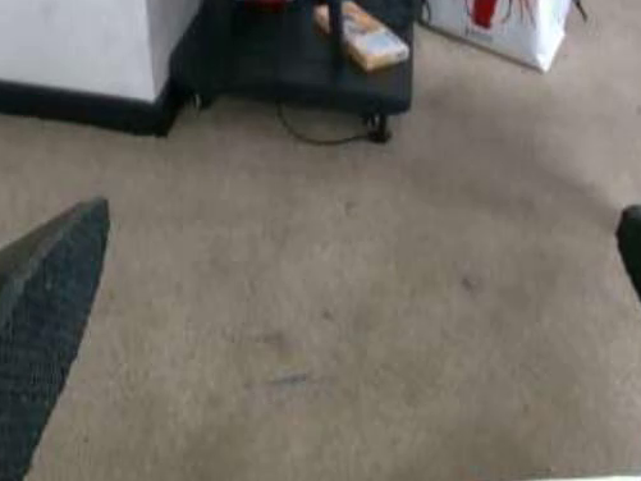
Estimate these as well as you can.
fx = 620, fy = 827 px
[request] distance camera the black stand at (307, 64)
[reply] Looks like 107.4cm.
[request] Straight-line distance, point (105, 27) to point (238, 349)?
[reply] It comes to 46.7cm.
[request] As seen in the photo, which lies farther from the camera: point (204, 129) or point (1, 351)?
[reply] Point (204, 129), by depth.
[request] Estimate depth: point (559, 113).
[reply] 118.5cm from the camera.
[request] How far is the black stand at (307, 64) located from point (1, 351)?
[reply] I'd say 102.5cm.
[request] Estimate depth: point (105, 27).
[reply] Estimated at 95.7cm.
